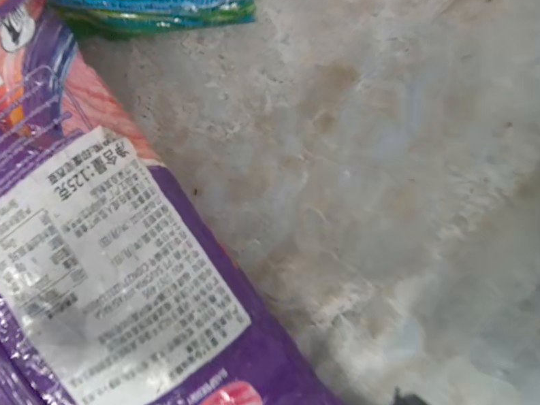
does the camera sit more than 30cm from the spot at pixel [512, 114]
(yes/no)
No
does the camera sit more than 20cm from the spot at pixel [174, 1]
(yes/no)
No
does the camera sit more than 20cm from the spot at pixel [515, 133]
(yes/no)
No
